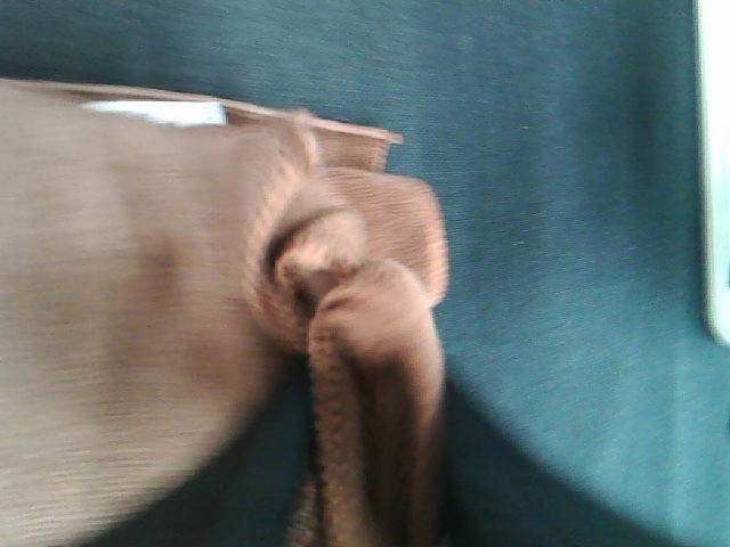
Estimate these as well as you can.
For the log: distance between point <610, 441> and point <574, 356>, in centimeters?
6.9 centimeters
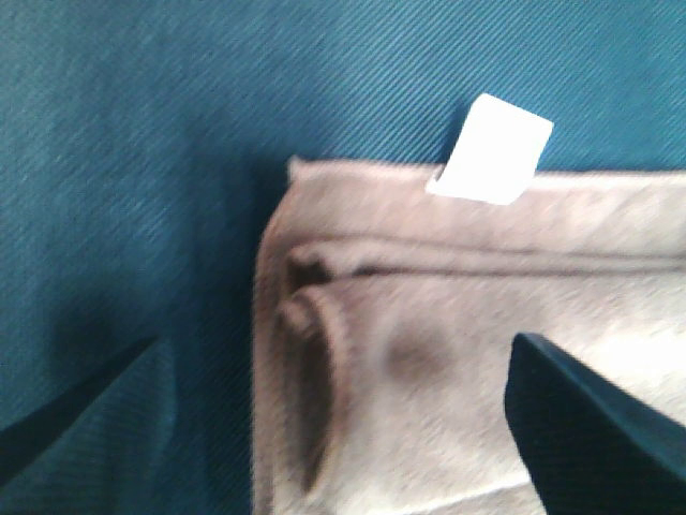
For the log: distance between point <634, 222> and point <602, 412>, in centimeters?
11.9 centimeters
